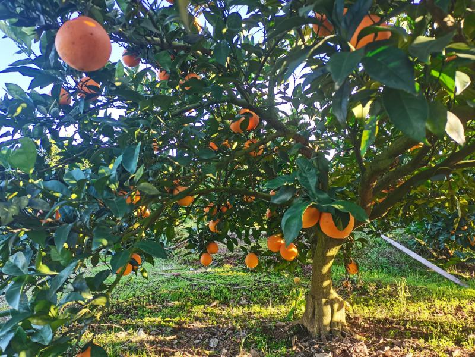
Prompt: Please compute the straight-line distance between the spot at (3, 2) and the ripe orange fruit at (83, 44). Use mm.
Response: 118 millimetres.

Prompt: How much distance separates the camera from the ripe orange fruit at (83, 44) (mm)?
Response: 494 millimetres.

Prompt: Find the distance between the spot at (437, 120) and the spot at (125, 23). Use mm.
Response: 480 millimetres.

Prompt: Is the spot at (3, 2) further away from the camera than the spot at (125, 23)? True or false?
Response: False.

Prompt: Is the separation between the spot at (437, 120) and the camera under 800 millimetres? True or false?
Response: True.

Prompt: How much distance separates the camera from the spot at (18, 266) (mm)?
Response: 507 millimetres.

